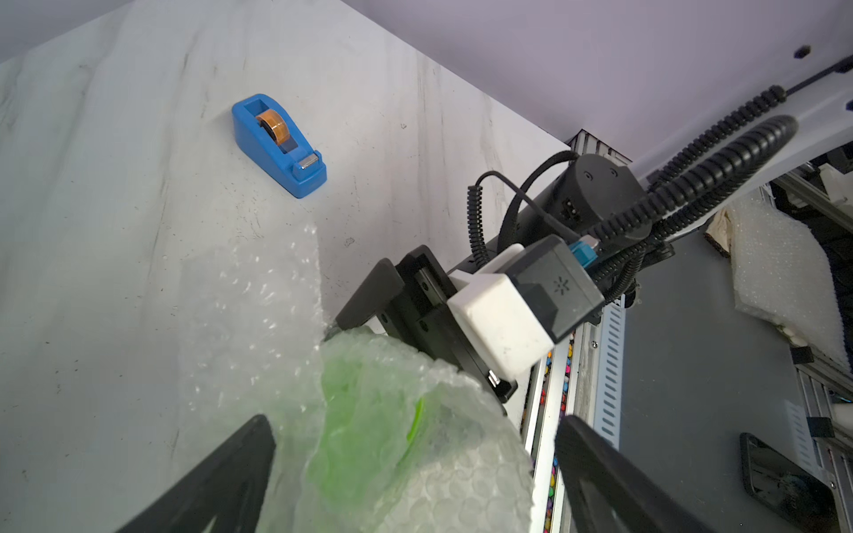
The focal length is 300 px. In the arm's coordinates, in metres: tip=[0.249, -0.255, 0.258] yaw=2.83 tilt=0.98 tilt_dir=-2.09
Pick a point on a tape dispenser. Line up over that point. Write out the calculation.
Tape dispenser: at (261, 150)
Spot straight below the gripper: (353, 430)
Gap right in the picture: about -0.137 m
Gap up in the picture: about 0.275 m
Picture right, in the arm's axes = (cos(yaw), sin(yaw)) = (cos(2.83), sin(2.83)) = (-0.952, 0.307)
Picture up, in the arm's axes = (-sin(yaw), cos(yaw)) = (-0.307, -0.952)
Move = gap right * picture right + gap up * picture up = -0.137 * (-0.952, 0.307) + 0.275 * (-0.307, -0.952) = (0.046, -0.304) m
Target = tip + move = (0.249, -0.255) + (0.046, -0.304) = (0.295, -0.559) m
Distance to move = sqrt(0.046^2 + (-0.304)^2) = 0.307 m
Lined up to begin with (within 0.02 m)? 0.307 >= 0.02, so no
